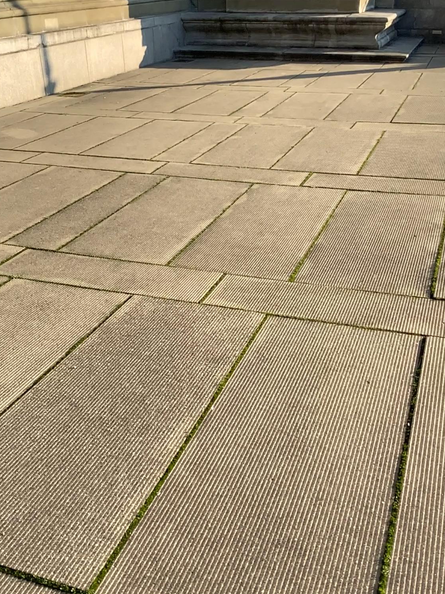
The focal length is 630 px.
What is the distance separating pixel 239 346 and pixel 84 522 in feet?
3.75

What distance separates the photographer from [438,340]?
2794mm

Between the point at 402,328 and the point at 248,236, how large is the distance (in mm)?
1390

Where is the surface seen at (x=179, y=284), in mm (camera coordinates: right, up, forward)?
(-231, 69, 3410)

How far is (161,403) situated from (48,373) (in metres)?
0.56

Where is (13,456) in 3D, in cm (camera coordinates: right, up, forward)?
(-73, -56, 220)

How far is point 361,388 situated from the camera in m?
2.50

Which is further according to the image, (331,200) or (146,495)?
(331,200)

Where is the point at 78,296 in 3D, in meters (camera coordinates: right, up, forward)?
(-0.76, 0.00, 3.33)

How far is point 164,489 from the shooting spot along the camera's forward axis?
2.04 meters

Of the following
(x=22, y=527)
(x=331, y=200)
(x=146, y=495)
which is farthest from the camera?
(x=331, y=200)

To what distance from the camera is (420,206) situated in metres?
4.36

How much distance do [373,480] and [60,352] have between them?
1.49 m

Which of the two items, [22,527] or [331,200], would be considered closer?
[22,527]

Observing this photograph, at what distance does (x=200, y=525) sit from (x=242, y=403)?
2.06 ft

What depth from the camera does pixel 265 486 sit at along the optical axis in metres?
2.02

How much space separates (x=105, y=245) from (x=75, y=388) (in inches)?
61.1

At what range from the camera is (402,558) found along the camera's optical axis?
1741mm

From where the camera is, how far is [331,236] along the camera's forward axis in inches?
156

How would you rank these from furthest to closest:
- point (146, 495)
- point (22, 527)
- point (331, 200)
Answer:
point (331, 200), point (22, 527), point (146, 495)

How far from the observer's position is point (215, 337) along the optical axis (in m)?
2.89

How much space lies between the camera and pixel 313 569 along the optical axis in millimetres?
1719
